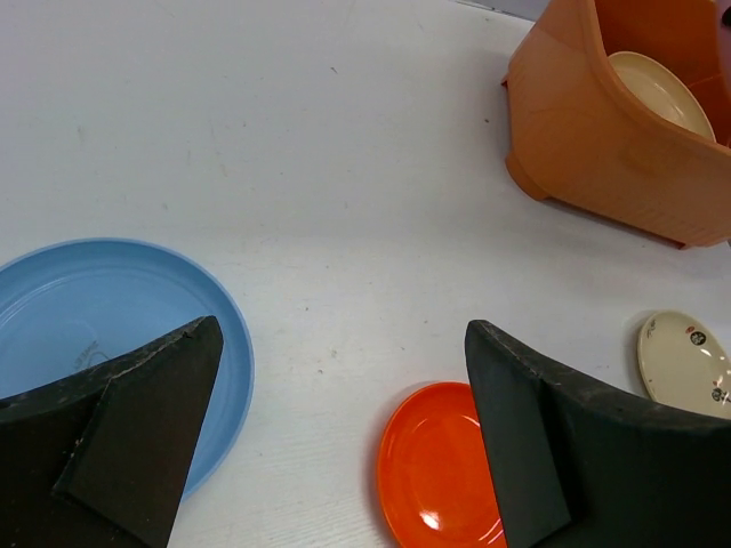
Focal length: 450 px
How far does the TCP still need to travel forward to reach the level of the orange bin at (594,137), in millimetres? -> 303 mm
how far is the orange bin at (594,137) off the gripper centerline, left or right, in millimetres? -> right by 236 mm
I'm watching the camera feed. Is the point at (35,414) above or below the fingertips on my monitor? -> below
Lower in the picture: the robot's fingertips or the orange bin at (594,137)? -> the robot's fingertips
